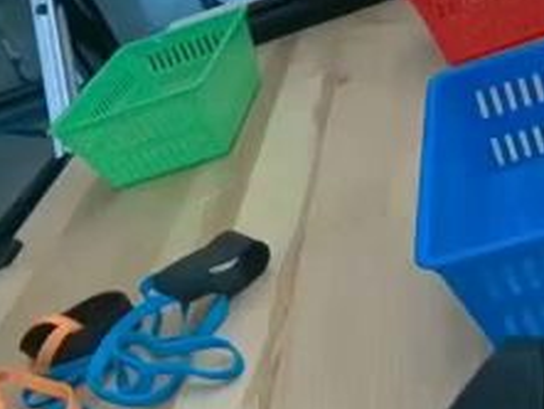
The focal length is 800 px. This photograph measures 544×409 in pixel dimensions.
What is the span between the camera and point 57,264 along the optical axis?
0.533 metres

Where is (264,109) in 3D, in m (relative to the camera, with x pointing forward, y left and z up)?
(0.605, 0.002, 0.069)

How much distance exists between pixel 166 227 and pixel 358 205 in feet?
0.444

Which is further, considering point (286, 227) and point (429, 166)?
point (286, 227)

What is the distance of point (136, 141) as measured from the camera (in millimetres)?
559

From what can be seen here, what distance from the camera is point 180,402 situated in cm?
35.5

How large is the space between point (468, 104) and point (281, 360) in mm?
147

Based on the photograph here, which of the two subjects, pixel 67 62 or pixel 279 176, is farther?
pixel 67 62

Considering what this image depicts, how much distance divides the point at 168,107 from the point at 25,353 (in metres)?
0.187

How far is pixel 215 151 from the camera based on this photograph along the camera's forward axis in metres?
0.559

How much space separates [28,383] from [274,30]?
43.6 centimetres

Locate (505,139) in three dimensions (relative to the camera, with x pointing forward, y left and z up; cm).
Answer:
(37.5, -11.3, 3.2)

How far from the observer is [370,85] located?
0.562 metres

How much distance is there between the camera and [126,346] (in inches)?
15.69

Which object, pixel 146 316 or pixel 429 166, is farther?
pixel 146 316

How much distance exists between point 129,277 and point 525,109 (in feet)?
0.783

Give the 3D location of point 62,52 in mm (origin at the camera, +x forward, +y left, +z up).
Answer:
(743, 170, 127)

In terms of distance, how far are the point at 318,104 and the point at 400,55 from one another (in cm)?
7.3

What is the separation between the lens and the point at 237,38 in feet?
1.984

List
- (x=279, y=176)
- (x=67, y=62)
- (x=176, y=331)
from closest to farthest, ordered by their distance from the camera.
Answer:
(x=176, y=331), (x=279, y=176), (x=67, y=62)

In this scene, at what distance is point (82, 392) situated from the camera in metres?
0.395

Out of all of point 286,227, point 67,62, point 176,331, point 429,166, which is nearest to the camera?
point 429,166

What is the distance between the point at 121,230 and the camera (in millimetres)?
534
